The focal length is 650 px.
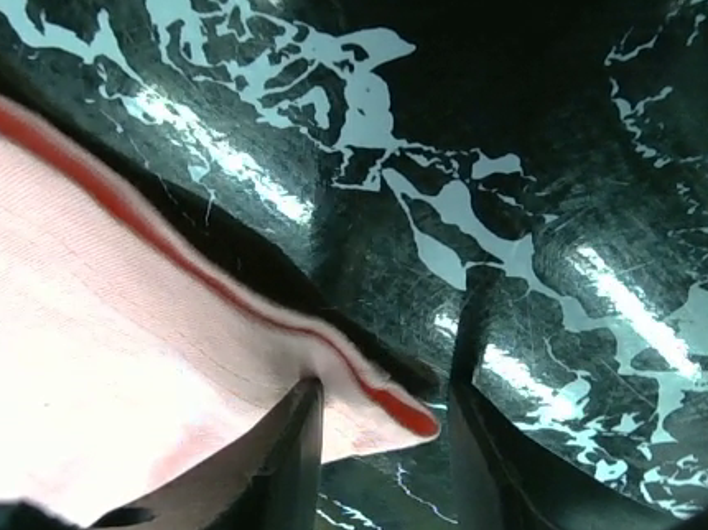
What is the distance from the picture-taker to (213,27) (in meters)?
0.092

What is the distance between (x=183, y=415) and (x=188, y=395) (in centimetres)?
1.1

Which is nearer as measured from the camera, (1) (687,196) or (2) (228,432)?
(1) (687,196)

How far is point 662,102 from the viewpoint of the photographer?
0.293 ft

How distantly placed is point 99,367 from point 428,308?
8.1cm

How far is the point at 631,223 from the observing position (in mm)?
105

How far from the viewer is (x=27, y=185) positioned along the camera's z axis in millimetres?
112

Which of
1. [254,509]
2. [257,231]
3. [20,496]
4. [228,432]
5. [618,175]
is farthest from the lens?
[20,496]

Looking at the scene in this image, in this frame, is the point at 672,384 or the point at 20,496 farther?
the point at 20,496

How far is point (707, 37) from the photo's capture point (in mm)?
82

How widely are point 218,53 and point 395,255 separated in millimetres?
46

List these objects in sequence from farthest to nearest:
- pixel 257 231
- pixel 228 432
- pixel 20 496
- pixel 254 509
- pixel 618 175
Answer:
pixel 20 496, pixel 228 432, pixel 257 231, pixel 618 175, pixel 254 509

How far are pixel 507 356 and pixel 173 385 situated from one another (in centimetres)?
7.9

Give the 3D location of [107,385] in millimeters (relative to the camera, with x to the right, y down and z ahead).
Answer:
(-60, 30, 161)

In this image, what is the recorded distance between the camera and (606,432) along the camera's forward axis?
0.499ft

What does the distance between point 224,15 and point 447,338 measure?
7.5 centimetres

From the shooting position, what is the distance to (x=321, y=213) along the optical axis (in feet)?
0.373

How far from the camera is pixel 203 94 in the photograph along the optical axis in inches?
3.93

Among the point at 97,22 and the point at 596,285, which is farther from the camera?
the point at 596,285

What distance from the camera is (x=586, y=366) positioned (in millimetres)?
134

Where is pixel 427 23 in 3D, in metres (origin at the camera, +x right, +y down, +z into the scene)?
(0.010, -0.032, 0.087)

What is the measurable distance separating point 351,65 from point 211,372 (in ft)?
0.271

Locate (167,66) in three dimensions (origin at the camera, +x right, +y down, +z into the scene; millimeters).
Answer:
(-27, -29, 97)
